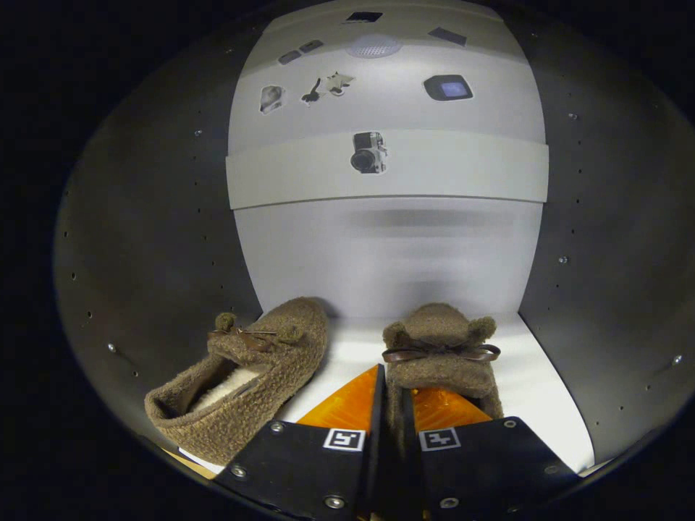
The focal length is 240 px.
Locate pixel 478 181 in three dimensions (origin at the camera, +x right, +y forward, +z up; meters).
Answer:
(0.114, 0.179, 0.085)

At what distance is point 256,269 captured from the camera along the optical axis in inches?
10.60

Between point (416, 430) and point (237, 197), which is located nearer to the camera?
point (416, 430)

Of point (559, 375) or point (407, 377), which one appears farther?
point (559, 375)

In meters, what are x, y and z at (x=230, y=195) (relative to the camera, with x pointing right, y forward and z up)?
(-0.133, 0.233, 0.082)

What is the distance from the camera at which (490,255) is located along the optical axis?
20.7 cm

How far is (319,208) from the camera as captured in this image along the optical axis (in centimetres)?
22.2

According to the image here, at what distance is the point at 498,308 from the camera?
0.767 feet

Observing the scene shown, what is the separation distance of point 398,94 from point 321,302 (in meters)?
0.267

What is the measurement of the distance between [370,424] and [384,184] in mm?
201

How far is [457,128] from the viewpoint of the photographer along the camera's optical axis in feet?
0.542

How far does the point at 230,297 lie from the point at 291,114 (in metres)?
0.226

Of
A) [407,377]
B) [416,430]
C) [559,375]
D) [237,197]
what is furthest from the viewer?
[237,197]

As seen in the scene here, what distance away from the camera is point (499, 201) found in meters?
0.181

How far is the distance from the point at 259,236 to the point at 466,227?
213 mm

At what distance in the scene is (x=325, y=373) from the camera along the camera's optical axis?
0.198 meters

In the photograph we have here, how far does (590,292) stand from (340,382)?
0.230m

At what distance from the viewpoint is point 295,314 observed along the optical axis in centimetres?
20.8

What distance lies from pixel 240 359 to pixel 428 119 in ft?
0.875

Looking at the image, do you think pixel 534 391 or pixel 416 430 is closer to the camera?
pixel 416 430

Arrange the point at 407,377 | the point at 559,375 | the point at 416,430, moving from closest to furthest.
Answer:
the point at 416,430 → the point at 407,377 → the point at 559,375

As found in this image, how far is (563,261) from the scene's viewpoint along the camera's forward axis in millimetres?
147

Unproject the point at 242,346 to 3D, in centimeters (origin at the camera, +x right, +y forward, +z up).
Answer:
(-7.8, 14.8, -6.8)
